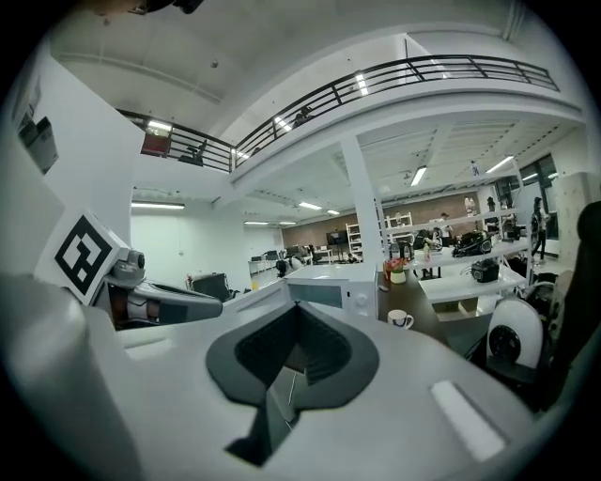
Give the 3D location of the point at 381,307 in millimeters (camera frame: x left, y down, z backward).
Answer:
(-429, 372, -647)

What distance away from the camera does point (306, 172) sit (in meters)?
2.68

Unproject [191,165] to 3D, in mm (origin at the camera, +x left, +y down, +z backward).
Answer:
(1922, -1259, -1969)

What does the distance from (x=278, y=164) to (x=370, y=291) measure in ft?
6.79

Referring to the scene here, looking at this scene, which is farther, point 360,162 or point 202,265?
point 202,265

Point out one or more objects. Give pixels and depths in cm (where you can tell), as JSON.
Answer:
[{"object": "cup", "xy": [399, 319], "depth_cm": 40.4}, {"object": "microwave", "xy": [329, 292]}]

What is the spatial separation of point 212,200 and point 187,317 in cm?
401.0

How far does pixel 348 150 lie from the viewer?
1420 millimetres

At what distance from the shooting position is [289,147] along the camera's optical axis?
72.15 inches

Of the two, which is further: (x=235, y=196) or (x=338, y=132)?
(x=235, y=196)

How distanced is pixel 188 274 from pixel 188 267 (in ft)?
0.57

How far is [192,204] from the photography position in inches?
116.47

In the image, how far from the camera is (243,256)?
13.181 feet

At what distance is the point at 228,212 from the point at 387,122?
4056 mm

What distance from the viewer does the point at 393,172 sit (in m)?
2.88

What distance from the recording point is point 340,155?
218.5cm

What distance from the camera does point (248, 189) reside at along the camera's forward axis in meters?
2.50

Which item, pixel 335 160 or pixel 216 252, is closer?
pixel 335 160
